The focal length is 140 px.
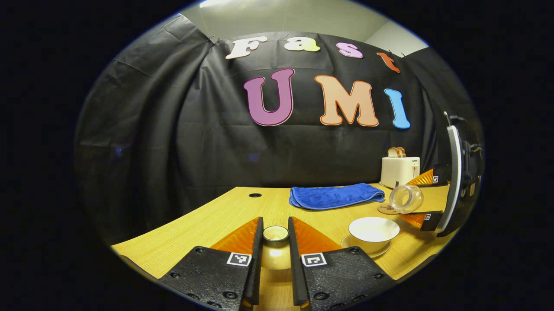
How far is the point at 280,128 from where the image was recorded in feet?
2.195

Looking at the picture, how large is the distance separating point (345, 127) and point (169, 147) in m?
0.813

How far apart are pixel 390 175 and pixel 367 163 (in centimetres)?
15.7

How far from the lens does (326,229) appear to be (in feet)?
0.865

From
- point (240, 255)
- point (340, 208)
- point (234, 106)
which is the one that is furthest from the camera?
point (234, 106)

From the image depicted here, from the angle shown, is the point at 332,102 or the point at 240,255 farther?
the point at 332,102

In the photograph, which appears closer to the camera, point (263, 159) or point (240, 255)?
point (240, 255)

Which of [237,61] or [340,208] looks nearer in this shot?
[340,208]

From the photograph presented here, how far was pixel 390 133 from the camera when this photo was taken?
56.2cm

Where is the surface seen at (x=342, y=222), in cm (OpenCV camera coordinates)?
(16.6, 18.3, 28.6)

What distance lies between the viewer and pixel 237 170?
70.3 centimetres

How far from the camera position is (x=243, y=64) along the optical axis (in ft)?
2.141

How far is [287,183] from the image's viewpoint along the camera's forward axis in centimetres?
69.8

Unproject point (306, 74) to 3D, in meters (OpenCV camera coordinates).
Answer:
(0.167, -0.515, 0.614)

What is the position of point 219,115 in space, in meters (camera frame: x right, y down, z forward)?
(-0.297, -0.258, 0.656)

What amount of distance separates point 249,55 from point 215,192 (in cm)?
96.5

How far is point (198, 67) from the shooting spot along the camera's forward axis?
0.540 meters

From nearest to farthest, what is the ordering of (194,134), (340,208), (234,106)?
(340,208)
(194,134)
(234,106)

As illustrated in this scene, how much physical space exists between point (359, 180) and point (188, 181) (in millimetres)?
849

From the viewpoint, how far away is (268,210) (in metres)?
0.403

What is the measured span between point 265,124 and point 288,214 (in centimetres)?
48.7

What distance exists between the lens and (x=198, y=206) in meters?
0.554

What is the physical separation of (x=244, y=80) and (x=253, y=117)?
0.902 feet
